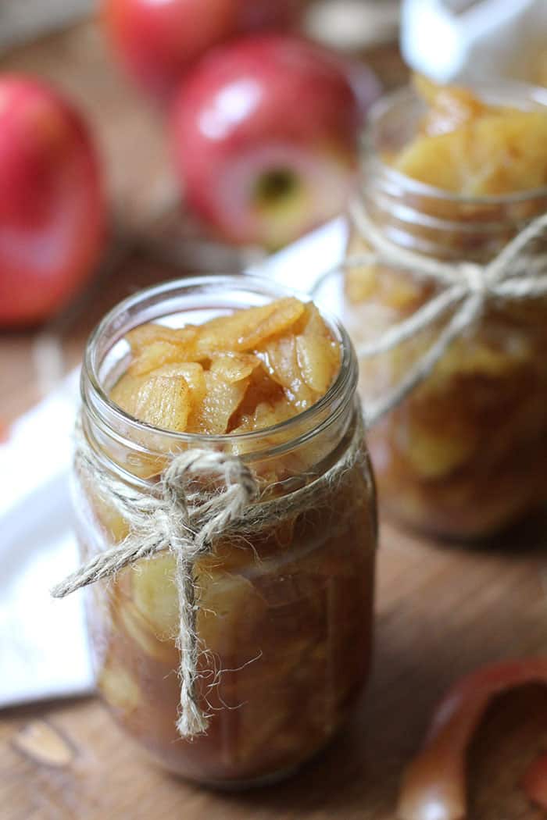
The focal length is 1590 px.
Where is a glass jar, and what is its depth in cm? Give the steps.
Position in the image: (247, 579)
Edge pixels: (201, 280), (259, 781)
Size in pixels = √((259 − 201)² + (781 − 280)²) = 504 px
Real size ≈ 12.4 cm
Depth = focal length × real size ÷ size in pixels = 1590 × 12.4 ÷ 504 = 39.1 cm
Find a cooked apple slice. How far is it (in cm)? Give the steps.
Position in the image: (248, 327)
Edge pixels: (196, 346), (303, 306)
Size in pixels = √((303 − 196)² + (346 − 306)²) = 114 px
Real size ≈ 2.8 cm
Depth = focal length × real size ÷ size in pixels = 1590 × 2.8 ÷ 114 = 39.1 cm
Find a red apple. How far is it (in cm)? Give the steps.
Position in the image: (267, 138)
Edge pixels: (252, 242), (279, 35)
Size in pixels = √((279 − 252)² + (242 − 35)²) = 209 px
Real size ≈ 8.5 cm
Depth = focal length × real size ÷ size in pixels = 1590 × 8.5 ÷ 209 = 64.7 cm
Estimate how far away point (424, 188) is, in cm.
43.8
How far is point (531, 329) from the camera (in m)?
0.45
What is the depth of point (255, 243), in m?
0.66
